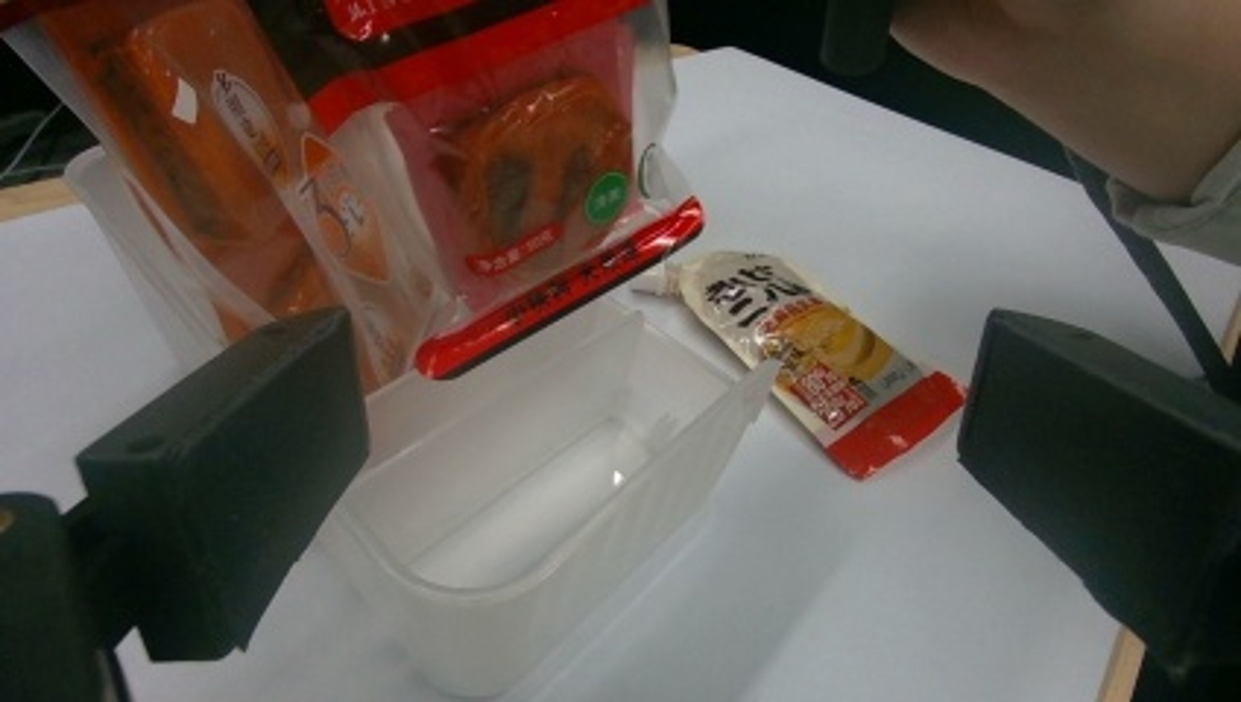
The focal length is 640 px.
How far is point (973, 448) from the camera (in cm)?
9.3
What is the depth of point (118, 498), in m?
0.05
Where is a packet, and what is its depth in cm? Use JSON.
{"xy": [873, 402], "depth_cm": 29.7}
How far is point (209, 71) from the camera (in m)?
0.17
